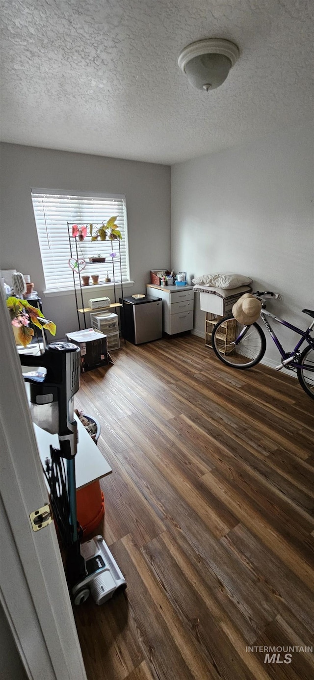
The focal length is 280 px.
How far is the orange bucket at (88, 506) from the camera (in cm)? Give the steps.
Endpoints: (89, 484), (92, 534)
Physical size ≈ 26.4 cm
Size in the image = √((92 − 89)² + (534 − 484)²) = 50 px
Depth = focal length × physical size ÷ size in the image = 280 × 26.4 ÷ 50 = 147.8 cm
